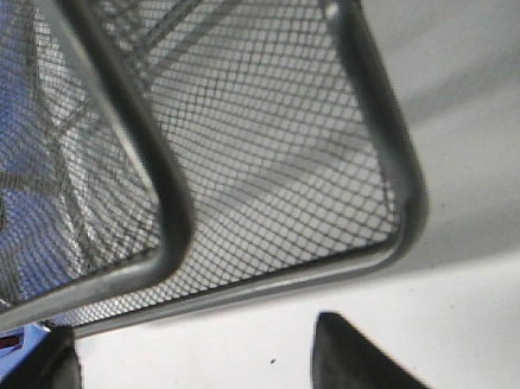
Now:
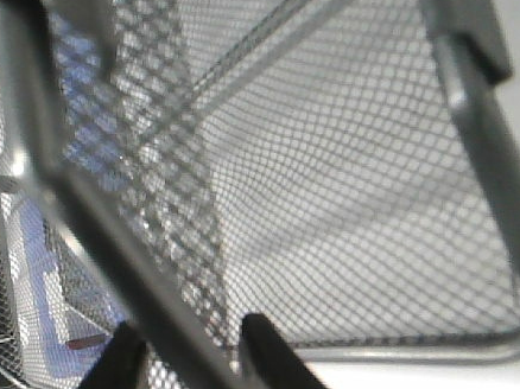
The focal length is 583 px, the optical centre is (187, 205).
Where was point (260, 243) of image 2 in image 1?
hidden
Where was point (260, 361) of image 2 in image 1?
on the gripper
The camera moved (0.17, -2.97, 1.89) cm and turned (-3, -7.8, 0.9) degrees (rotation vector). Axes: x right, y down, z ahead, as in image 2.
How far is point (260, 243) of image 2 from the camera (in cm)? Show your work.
Same point in image 1: hidden, so can't triangulate
Depth ≈ 26.1 cm
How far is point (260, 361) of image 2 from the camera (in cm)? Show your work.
Same point in image 1: it moves with the camera, so can't triangulate
Depth ≈ 9.2 cm
